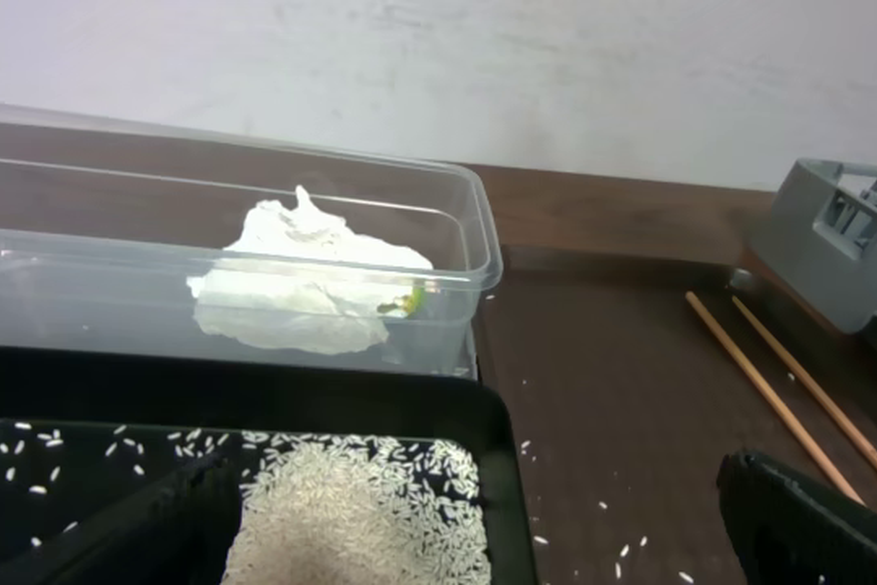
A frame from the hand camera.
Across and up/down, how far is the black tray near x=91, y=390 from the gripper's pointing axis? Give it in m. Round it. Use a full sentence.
The in-plane displacement from the gripper axis to the black tray near x=91, y=390 amounts to 0.18m to the left and 0.08m down.
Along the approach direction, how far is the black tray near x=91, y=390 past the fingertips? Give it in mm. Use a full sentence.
In the pointing direction, the distance still to close between the jaws and the black tray near x=91, y=390 is 134mm.
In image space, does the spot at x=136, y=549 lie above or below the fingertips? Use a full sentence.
In the camera image, the spot at x=136, y=549 is below the fingertips.
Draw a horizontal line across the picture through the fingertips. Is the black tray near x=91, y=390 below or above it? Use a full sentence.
The black tray near x=91, y=390 appears above the fingertips in the picture.
